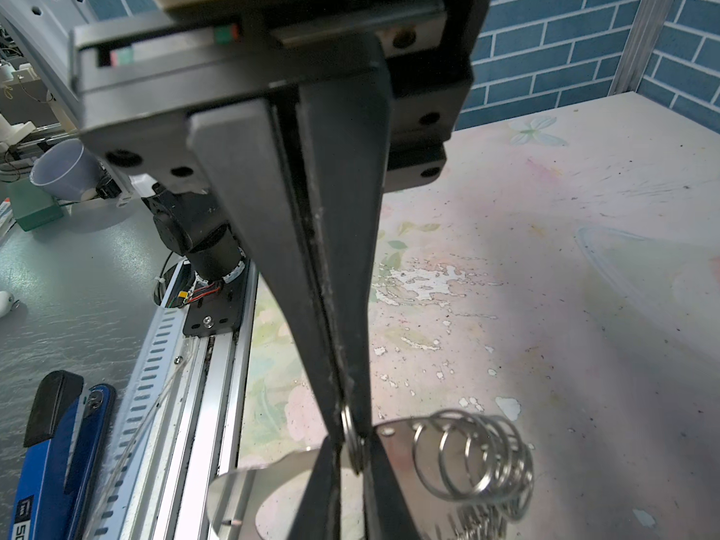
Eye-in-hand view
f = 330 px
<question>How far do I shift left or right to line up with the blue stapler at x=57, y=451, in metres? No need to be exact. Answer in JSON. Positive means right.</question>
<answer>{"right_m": -0.26}</answer>
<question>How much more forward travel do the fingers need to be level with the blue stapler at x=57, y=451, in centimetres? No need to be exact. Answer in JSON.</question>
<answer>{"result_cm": 13}</answer>
